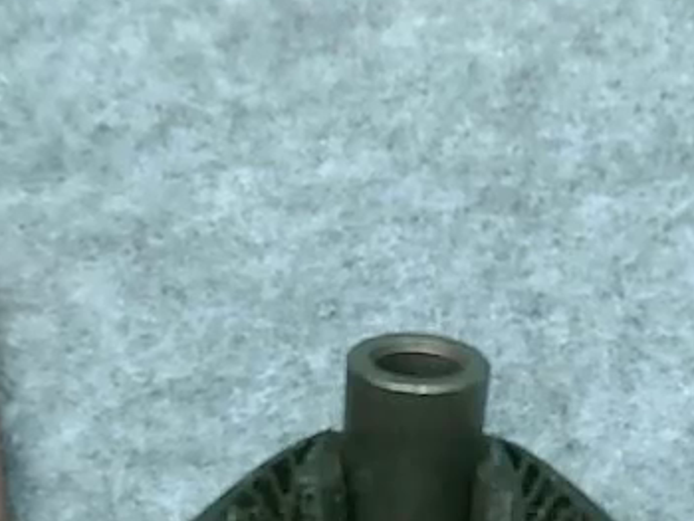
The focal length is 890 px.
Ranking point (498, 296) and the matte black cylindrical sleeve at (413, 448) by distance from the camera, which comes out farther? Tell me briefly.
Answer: Looks like point (498, 296).
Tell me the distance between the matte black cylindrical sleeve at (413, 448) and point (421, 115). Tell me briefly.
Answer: About 54 mm, straight-line.
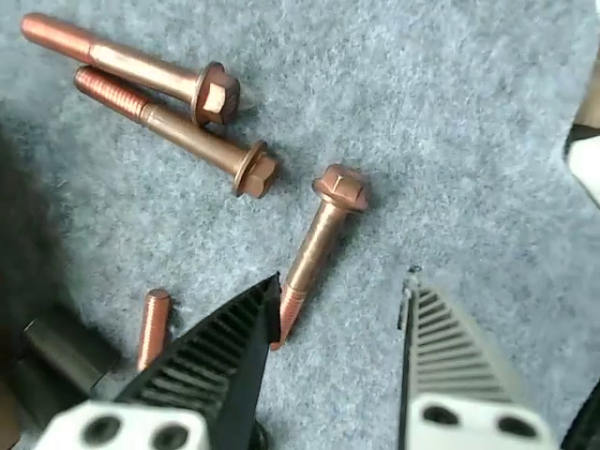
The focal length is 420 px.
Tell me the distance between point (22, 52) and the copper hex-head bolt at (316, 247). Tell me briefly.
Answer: About 123 mm, straight-line.
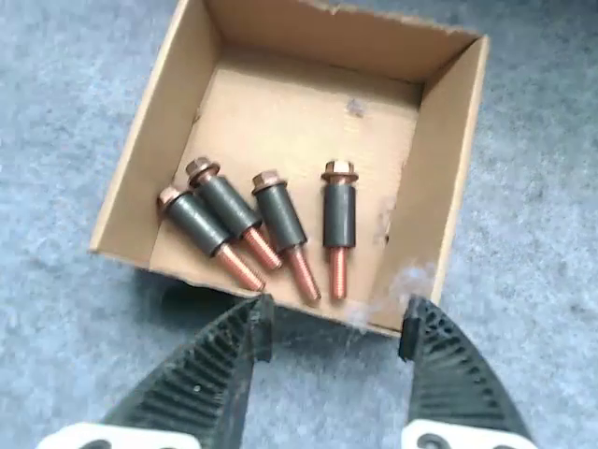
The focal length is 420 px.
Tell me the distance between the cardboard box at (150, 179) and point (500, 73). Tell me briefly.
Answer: About 210 mm, straight-line.
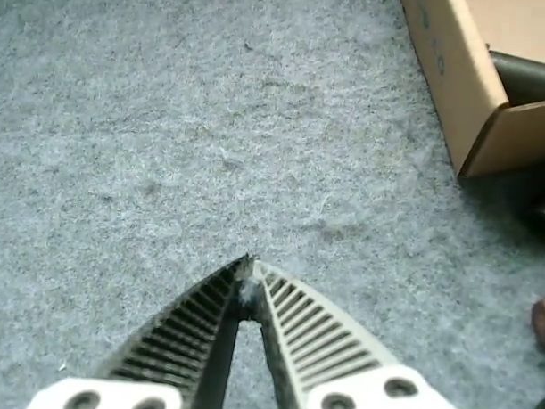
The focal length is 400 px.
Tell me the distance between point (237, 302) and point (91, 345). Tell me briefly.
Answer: About 94 mm, straight-line.
